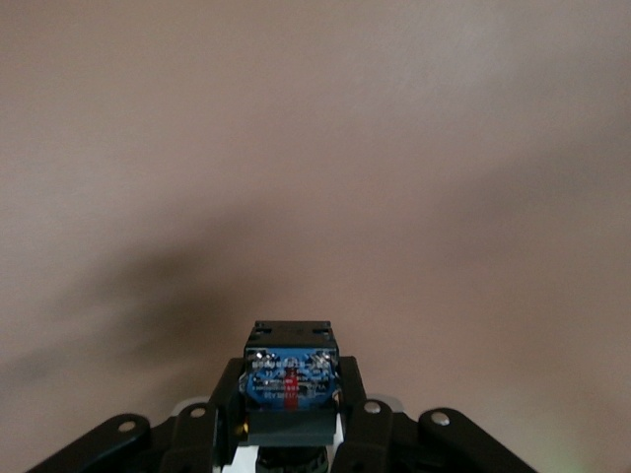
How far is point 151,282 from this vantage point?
17.12 inches

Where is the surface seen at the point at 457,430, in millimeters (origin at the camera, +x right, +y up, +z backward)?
(38, -52, -103)

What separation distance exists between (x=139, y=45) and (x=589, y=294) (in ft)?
1.88

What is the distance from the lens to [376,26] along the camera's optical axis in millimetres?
377

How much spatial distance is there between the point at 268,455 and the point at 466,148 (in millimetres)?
369

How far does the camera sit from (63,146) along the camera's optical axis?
0.39 meters

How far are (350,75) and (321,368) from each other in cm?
33.2

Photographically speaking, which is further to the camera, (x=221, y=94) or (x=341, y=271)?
(x=341, y=271)

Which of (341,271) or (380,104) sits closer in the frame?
(380,104)

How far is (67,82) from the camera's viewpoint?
37.9cm

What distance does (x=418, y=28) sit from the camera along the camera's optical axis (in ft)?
1.24

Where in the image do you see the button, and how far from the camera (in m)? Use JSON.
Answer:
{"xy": [292, 379], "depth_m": 0.133}

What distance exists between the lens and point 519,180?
1.380 feet

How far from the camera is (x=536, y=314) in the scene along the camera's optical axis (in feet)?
1.52

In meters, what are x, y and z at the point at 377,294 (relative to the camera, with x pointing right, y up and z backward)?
(0.069, -0.066, -0.449)

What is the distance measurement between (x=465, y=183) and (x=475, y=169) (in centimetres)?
1.8

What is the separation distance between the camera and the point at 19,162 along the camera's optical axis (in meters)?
0.40

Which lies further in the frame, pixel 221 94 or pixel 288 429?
pixel 221 94
